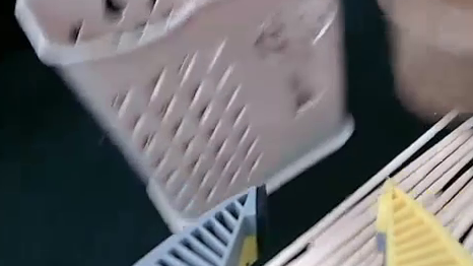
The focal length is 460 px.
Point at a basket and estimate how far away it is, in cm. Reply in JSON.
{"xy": [196, 40], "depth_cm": 20.1}
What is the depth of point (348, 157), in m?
0.310
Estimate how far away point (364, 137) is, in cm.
32.0
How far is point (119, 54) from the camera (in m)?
0.187
